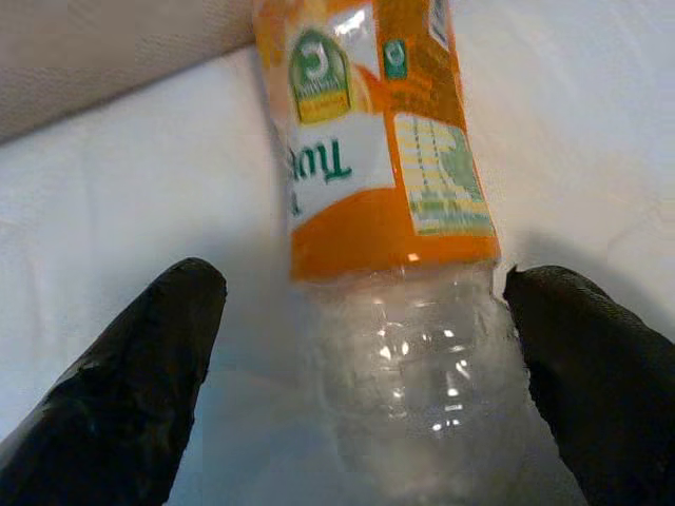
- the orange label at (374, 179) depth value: 99 mm
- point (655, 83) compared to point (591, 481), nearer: point (591, 481)
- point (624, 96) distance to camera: 187 mm
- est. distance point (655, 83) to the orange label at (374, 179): 175 mm
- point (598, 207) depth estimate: 162 mm
